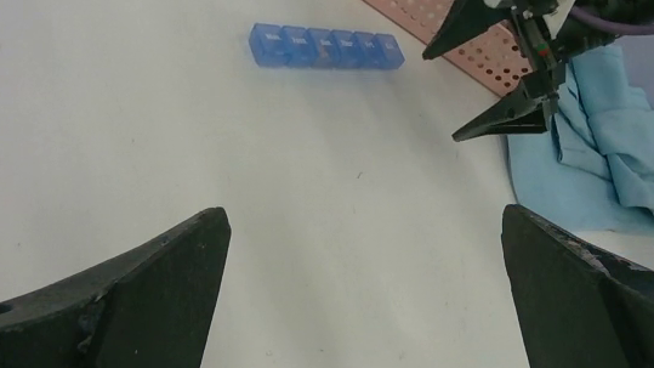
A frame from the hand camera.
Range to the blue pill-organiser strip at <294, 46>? 17.6 inches
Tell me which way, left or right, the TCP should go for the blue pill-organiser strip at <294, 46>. left
